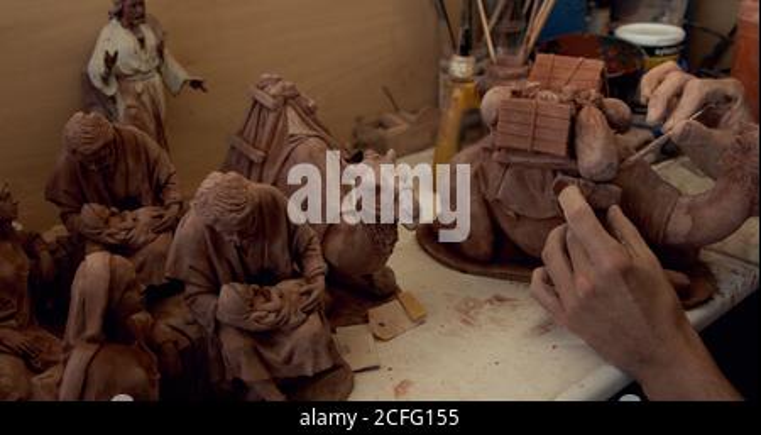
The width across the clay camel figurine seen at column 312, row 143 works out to 0.12 m.
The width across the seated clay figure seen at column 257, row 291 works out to 0.13 m.
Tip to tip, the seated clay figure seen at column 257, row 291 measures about 0.22 m.
